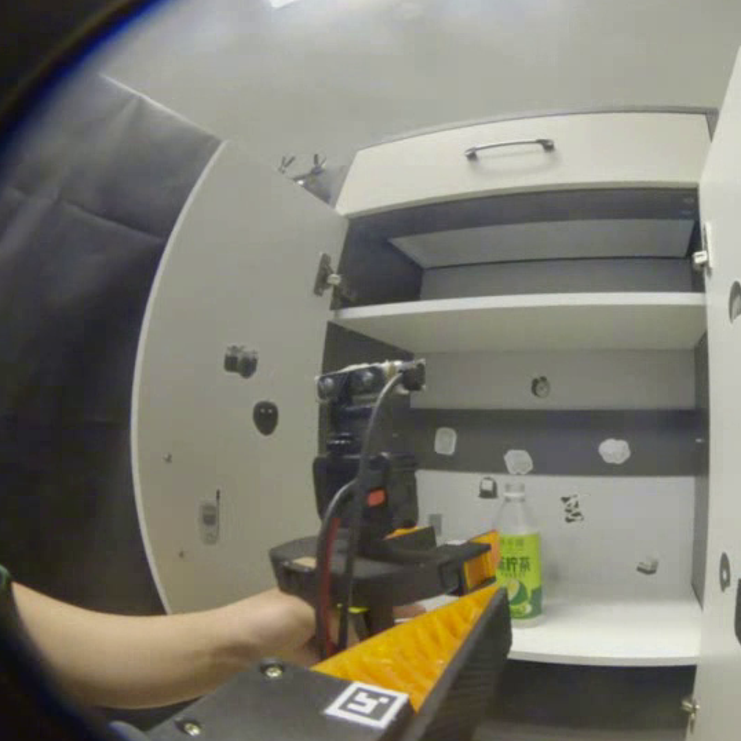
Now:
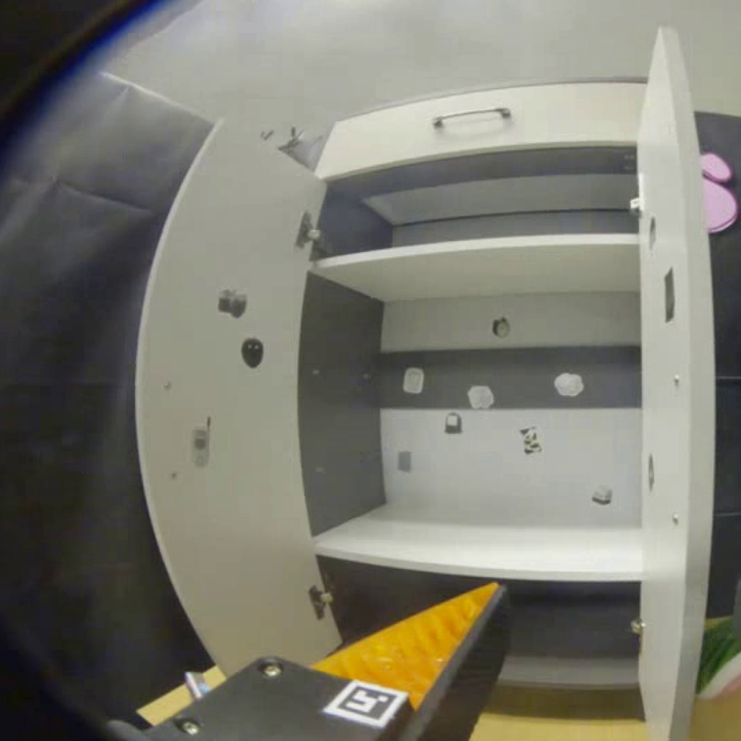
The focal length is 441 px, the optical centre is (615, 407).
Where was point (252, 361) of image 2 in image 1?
[266, 425]
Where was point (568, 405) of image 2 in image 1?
[613, 473]
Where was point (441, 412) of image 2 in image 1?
[475, 476]
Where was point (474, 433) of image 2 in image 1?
[510, 498]
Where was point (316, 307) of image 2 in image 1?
[337, 360]
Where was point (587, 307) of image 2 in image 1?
[634, 367]
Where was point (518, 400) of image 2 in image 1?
[559, 466]
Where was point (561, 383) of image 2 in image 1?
[605, 449]
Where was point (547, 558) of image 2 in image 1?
[593, 641]
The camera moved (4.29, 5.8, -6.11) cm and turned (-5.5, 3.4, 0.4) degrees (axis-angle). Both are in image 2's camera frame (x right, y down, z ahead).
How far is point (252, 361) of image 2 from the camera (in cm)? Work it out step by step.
Match in image 1: (266, 425)
Lens distortion: too large to triangulate
Depth ≈ 41.7 cm
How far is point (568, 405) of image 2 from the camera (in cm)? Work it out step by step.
Match in image 1: (613, 473)
Lens distortion: too large to triangulate
Depth ≈ 85.9 cm
